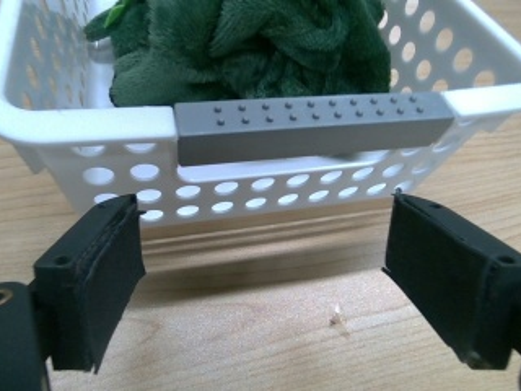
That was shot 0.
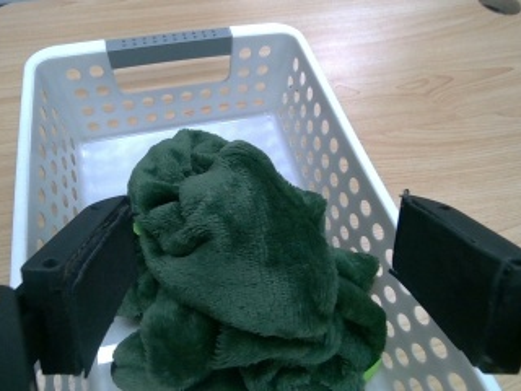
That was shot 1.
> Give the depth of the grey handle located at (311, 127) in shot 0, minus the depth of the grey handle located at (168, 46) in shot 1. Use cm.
-12.9cm
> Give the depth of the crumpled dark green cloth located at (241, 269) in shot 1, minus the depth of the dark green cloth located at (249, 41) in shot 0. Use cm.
-2.2cm
